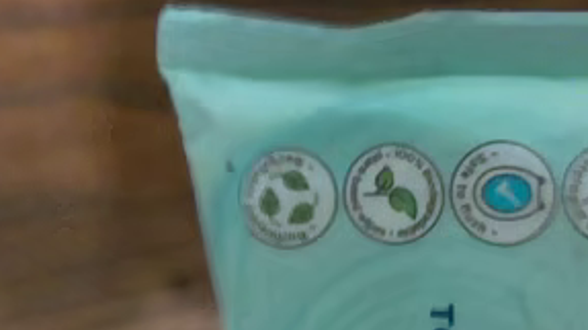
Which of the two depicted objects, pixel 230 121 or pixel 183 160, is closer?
pixel 230 121

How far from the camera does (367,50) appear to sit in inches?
3.51

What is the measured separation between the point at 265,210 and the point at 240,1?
1.62 inches

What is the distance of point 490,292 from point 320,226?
0.024 metres

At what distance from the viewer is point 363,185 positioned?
0.283ft

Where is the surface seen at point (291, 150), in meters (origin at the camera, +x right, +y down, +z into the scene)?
(0.000, -0.002, 0.089)

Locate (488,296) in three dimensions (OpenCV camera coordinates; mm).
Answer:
(25, 17, 83)

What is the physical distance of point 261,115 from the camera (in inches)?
3.57

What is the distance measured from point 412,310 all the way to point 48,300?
2.75 inches

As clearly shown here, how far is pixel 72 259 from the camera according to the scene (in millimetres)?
122

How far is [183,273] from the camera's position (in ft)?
0.388

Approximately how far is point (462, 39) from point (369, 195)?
0.024 meters

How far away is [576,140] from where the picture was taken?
3.23 inches

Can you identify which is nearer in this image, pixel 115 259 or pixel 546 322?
pixel 546 322

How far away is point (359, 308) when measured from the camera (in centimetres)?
8.6

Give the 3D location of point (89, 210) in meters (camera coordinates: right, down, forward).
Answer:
(-0.035, 0.008, 0.120)

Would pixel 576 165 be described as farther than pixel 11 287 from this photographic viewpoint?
No

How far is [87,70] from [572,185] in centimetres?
8.1

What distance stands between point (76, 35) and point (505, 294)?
8.2 centimetres

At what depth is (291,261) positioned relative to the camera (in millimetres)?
88

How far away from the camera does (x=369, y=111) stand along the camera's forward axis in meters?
0.087
